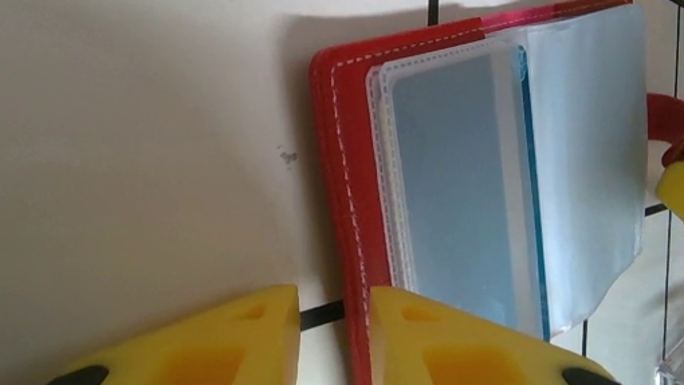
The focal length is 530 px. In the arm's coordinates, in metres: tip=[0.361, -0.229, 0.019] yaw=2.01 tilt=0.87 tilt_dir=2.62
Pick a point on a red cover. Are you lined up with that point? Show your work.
Red cover: pixel (338, 67)
Spot straight below the gripper: (299, 297)
Offset right in the image: about 0.001 m
Offset up in the image: about 0.043 m
Image right, in the arm's axes = (cos(yaw), sin(yaw)) = (cos(2.01), sin(2.01)) = (-0.425, 0.905)
Image up, in the arm's axes = (-sin(yaw), cos(yaw)) = (-0.905, -0.425)
Move = offset right * image right + offset up * image up = 0.001 * (-0.425, 0.905) + 0.043 * (-0.905, -0.425) = (-0.039, -0.017) m
Target = tip + move = (0.361, -0.229) + (-0.039, -0.017) = (0.322, -0.246) m
Distance to move = sqrt((-0.039)^2 + (-0.017)^2) = 0.043 m
Lined up (within 0.02 m)? 0.043 >= 0.02, so no
